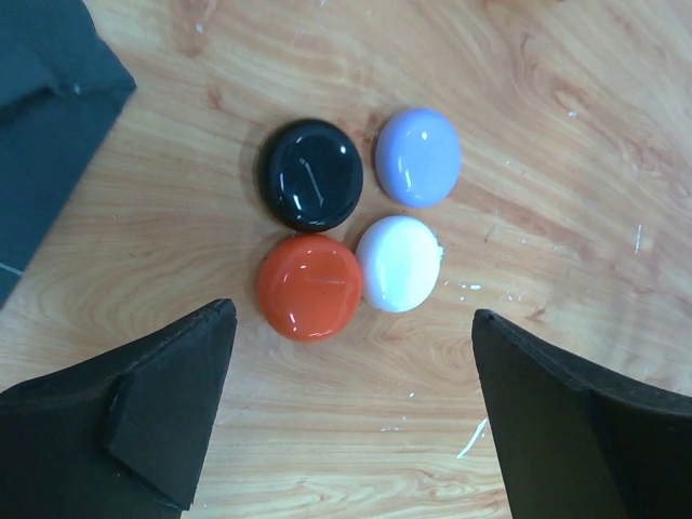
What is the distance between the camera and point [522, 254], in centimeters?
29.2

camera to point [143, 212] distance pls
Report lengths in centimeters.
16.1

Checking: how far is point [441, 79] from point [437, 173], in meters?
0.061

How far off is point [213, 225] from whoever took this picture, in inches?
6.9

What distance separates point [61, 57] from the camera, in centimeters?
13.0

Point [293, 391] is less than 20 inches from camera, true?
Yes.

